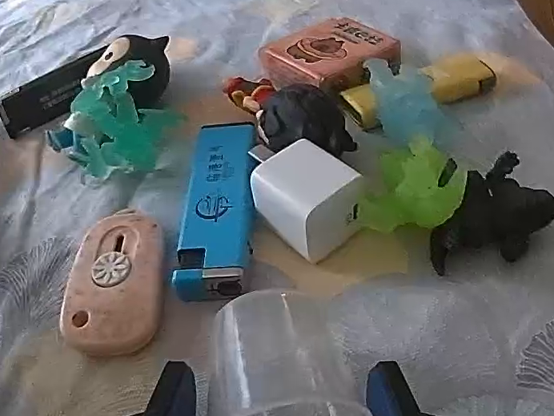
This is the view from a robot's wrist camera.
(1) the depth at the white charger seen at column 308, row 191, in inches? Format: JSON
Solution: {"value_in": 5.9}
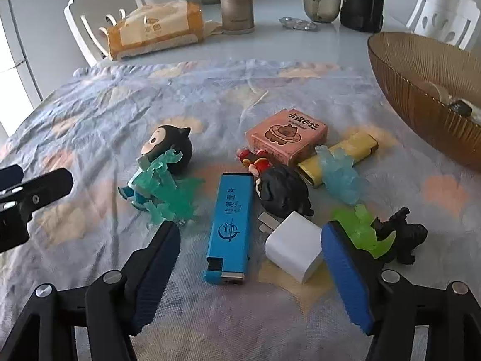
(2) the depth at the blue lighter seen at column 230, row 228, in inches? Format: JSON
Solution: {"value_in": 6.0}
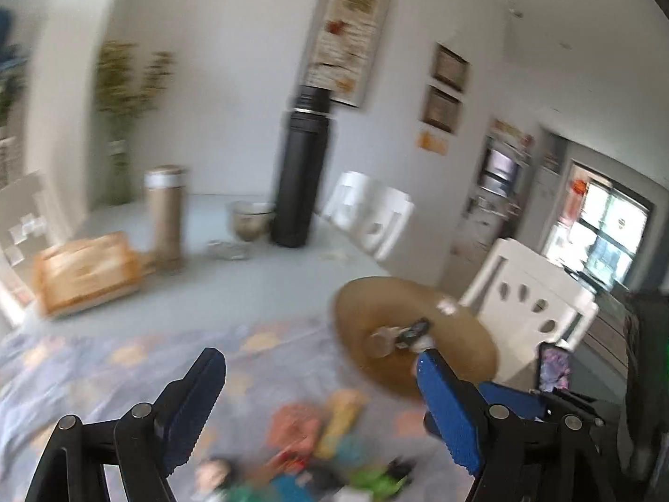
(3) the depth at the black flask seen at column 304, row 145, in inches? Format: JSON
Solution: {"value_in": 22.7}
